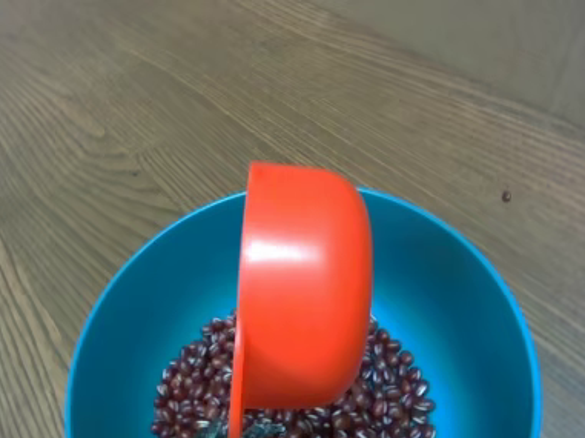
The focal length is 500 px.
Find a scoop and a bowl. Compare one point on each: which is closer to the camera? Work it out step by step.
Scoop: at (304, 260), depth ≈ 10.4 cm
Bowl: at (444, 306), depth ≈ 21.2 cm
Compare the depths: 10.4 < 21.2
Answer: scoop
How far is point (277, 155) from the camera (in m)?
0.391
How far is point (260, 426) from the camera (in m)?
0.213
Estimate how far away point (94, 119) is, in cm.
46.6
